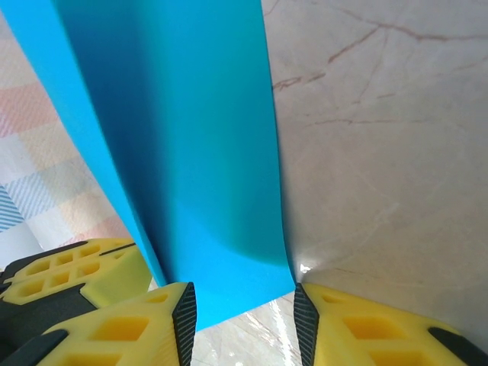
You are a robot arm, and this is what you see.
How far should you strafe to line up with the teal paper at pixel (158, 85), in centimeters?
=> left 2.5
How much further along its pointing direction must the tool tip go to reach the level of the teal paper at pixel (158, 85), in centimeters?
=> 2.0
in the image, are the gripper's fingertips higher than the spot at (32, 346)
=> yes
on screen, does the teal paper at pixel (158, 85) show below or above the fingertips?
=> above
